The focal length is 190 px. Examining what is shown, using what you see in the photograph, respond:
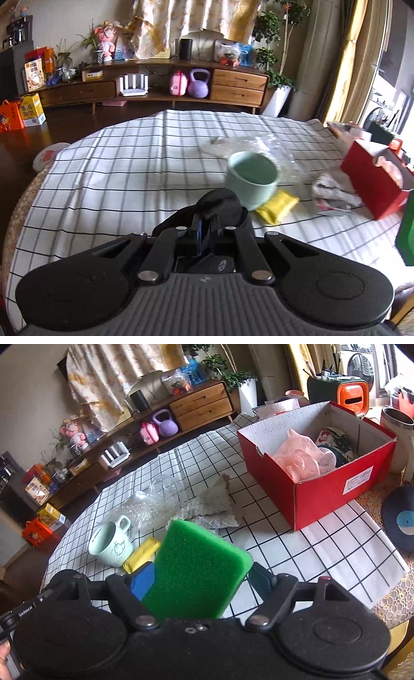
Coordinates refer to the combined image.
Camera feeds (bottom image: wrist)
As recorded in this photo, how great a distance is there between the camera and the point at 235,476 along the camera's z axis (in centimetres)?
43.2

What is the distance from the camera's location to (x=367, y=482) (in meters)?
0.25

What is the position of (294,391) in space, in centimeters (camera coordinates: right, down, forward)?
(31.9, -45.1, 51.3)

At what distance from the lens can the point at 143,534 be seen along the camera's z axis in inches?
16.84

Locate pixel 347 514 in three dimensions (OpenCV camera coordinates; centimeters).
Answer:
(25.1, -0.9, 26.6)

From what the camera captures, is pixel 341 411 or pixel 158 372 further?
pixel 158 372

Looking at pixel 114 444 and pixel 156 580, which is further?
pixel 114 444

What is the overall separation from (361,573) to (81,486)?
2160mm

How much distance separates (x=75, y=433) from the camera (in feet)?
4.99

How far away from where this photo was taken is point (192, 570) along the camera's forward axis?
4.59 inches

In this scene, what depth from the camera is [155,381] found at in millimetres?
1467

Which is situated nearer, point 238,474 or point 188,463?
point 238,474

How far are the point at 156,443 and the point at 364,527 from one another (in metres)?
1.73

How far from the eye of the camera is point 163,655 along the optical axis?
0.04 m

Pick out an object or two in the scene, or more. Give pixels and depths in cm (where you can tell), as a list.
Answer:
- dark coaster [401,520]
- green sponge [196,572]: 11.5 cm
- grey rag [215,504]: 34.2 cm
- red box [324,499]: 24.6 cm
- pink mesh puff [300,460]
- steel cup [396,429]

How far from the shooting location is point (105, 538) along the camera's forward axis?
1.316ft

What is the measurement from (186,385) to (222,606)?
1.79m

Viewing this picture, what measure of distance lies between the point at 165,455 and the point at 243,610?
0.56m
